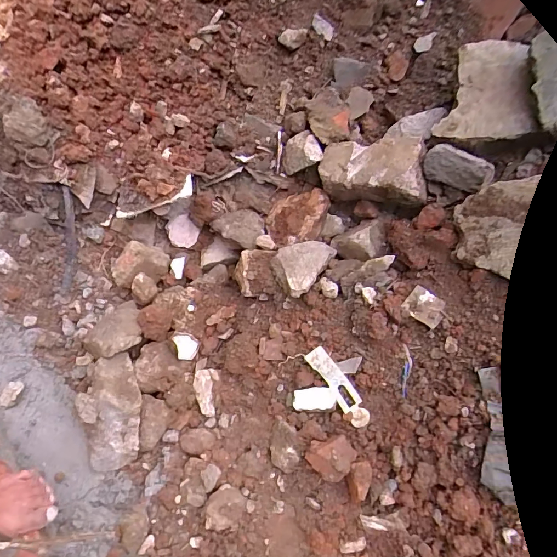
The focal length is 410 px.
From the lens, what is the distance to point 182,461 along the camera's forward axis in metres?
0.796

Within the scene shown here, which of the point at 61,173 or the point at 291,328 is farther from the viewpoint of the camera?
the point at 61,173

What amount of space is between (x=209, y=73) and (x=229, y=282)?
1.557ft

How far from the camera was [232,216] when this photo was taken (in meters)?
0.923

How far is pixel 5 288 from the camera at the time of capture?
995 mm

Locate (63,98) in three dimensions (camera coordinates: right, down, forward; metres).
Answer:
(-0.482, -0.403, 0.915)

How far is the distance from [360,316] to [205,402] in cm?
35.5

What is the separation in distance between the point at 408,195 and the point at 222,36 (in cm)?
53.7

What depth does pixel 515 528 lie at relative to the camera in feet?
1.980

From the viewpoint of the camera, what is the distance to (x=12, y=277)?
1.011 metres

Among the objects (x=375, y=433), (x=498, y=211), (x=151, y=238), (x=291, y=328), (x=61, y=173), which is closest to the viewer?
(x=498, y=211)

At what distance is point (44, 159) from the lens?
0.920 meters

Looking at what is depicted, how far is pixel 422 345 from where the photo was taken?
2.350 ft

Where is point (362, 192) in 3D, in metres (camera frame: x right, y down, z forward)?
(0.165, -0.170, 0.801)

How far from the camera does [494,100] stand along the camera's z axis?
0.714 meters

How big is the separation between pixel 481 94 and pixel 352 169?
0.830 feet

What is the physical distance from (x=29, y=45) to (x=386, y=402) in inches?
42.38

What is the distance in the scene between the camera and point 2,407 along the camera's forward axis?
2.792ft

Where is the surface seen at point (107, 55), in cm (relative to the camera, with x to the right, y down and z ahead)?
(-38.9, -50.7, 92.7)

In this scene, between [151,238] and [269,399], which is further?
[151,238]

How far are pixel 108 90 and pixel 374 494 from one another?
99.7 centimetres

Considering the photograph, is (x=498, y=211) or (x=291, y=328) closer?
(x=498, y=211)

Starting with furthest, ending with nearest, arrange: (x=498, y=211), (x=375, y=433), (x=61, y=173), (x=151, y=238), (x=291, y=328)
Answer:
(x=151, y=238)
(x=61, y=173)
(x=291, y=328)
(x=375, y=433)
(x=498, y=211)
